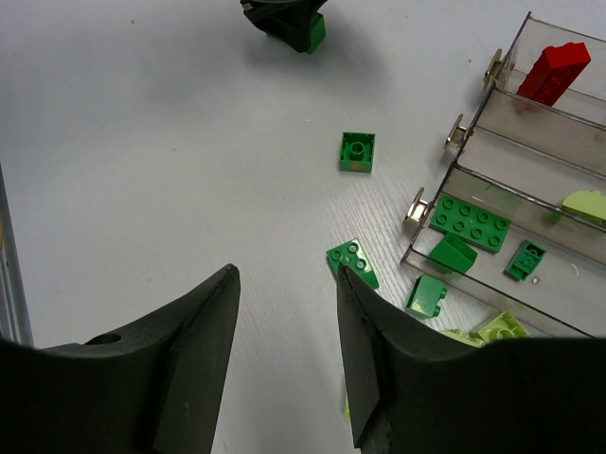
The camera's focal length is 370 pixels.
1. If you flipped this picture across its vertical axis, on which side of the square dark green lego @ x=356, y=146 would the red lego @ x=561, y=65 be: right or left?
Left.
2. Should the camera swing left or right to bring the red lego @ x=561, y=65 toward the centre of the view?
Right.
